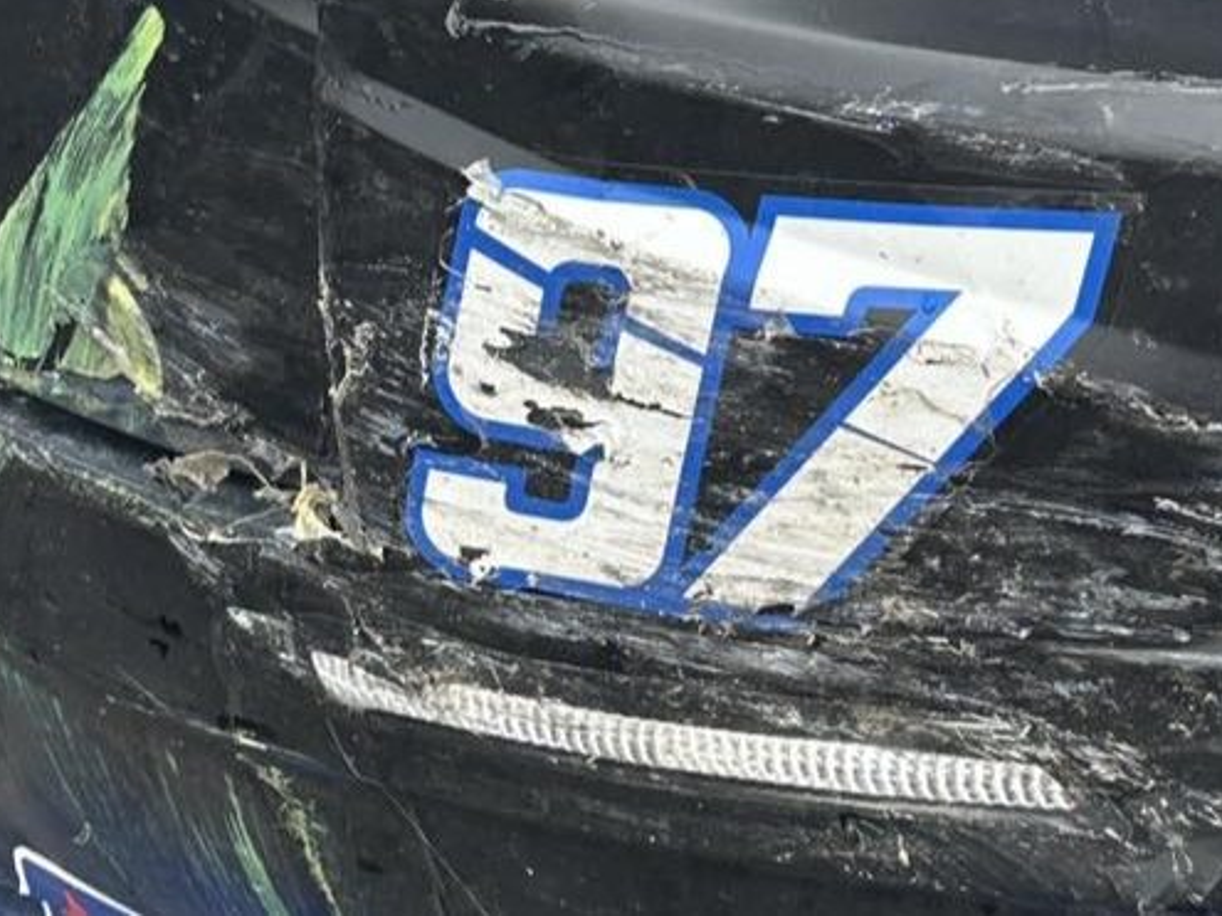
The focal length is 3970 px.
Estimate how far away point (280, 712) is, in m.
1.272
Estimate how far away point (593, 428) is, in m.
1.170
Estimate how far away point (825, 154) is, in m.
1.134
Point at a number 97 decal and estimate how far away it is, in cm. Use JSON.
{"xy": [675, 371], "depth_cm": 115.3}
